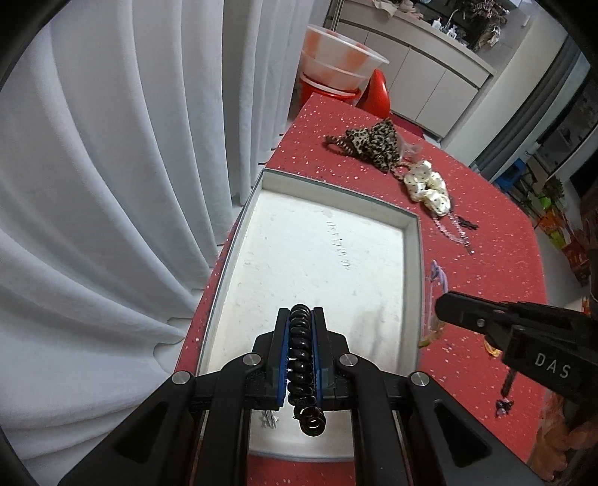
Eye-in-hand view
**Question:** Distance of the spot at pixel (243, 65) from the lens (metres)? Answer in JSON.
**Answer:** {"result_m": 0.375}

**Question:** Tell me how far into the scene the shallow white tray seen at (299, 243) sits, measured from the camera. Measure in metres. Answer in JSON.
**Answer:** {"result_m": 0.260}

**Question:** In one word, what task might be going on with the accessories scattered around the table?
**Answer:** Sorting

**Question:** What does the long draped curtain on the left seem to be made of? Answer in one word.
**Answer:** Fabric

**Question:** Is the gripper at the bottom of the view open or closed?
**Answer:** Nearly closed

